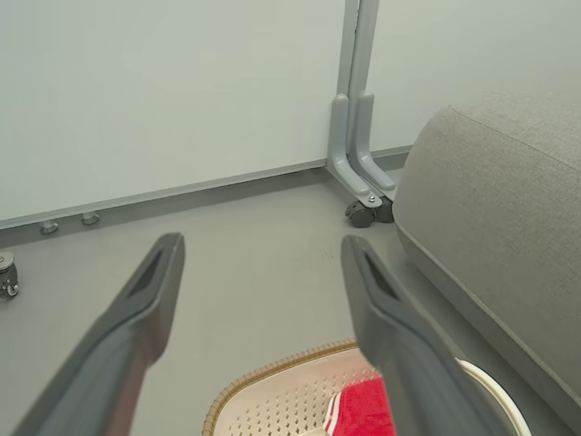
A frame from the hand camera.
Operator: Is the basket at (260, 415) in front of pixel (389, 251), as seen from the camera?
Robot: Yes
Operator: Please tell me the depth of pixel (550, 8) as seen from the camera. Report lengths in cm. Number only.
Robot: 99.6
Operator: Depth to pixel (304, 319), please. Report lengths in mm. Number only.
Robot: 676
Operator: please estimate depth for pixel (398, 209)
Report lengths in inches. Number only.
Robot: 27.7
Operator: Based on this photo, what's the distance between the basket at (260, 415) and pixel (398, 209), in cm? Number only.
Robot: 41.9
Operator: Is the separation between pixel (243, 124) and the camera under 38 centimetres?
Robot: No
